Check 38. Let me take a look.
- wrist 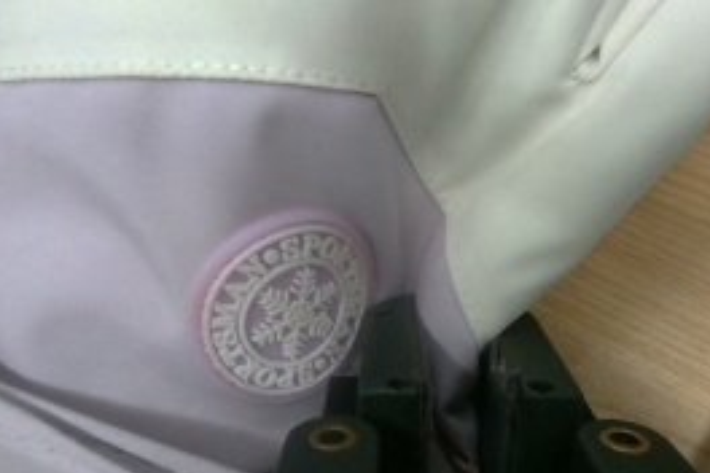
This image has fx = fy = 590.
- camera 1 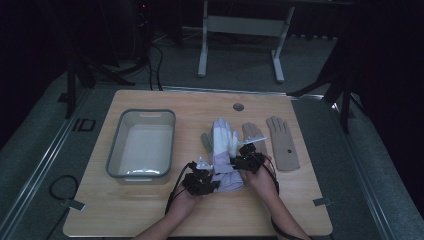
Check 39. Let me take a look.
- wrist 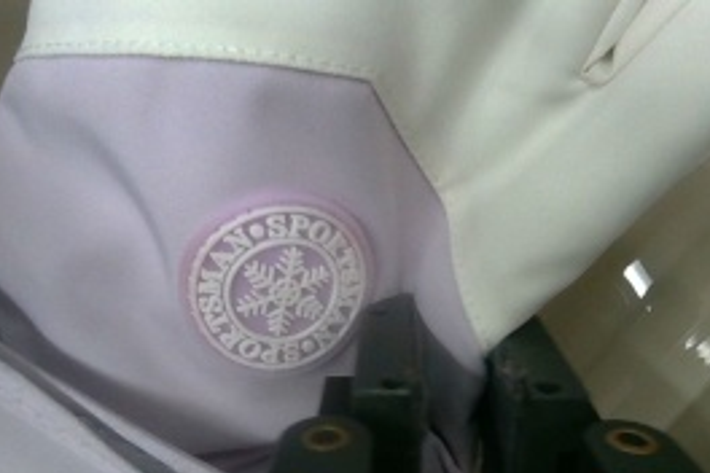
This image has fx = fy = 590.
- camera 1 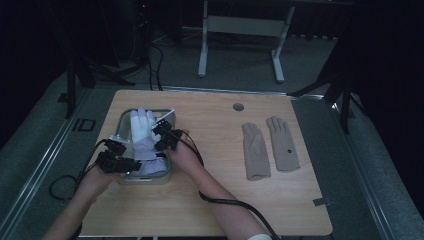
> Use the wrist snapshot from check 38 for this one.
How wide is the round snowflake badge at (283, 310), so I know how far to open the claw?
2.3 centimeters
